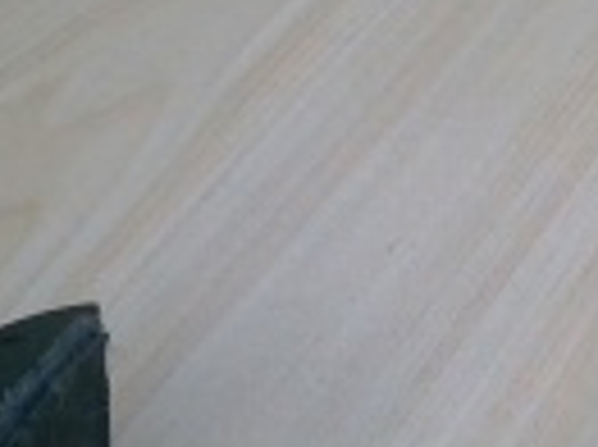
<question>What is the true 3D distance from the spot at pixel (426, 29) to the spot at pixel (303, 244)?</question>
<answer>The distance of the spot at pixel (426, 29) from the spot at pixel (303, 244) is about 70 mm.</answer>
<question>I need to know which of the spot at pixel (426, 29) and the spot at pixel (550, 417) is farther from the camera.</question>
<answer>Of the spot at pixel (426, 29) and the spot at pixel (550, 417), the camera is farther from the spot at pixel (426, 29).</answer>
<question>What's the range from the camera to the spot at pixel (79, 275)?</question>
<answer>The spot at pixel (79, 275) has a depth from the camera of 192 mm.</answer>
